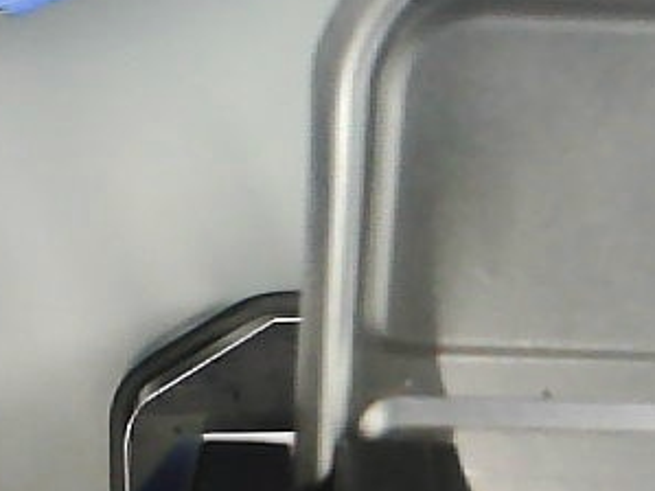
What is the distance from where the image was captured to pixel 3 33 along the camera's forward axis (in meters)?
0.995

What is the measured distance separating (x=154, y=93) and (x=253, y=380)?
0.267 meters

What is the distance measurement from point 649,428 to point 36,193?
33.68 inches

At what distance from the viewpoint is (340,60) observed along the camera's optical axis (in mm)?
119

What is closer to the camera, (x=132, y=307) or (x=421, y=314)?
(x=421, y=314)

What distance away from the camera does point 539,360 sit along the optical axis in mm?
139

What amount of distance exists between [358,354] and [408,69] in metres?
0.034

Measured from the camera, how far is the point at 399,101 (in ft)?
0.413

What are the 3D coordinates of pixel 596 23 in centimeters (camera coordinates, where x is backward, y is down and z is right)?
(-12.6, -2.6, 3.1)

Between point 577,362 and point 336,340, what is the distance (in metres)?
0.037

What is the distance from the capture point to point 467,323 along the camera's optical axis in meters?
0.136

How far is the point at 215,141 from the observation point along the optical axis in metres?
0.946

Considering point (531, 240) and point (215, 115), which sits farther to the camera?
point (215, 115)

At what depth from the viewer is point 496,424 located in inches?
5.26

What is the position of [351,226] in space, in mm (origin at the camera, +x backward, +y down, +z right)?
(-122, -2, 3)

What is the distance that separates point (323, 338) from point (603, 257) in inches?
1.57

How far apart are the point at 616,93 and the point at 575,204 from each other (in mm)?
14

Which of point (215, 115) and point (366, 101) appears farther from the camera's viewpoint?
point (215, 115)

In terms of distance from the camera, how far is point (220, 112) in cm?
94.8

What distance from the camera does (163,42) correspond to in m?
0.943

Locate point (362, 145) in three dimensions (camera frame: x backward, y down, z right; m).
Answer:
(-0.122, -0.011, 0.004)
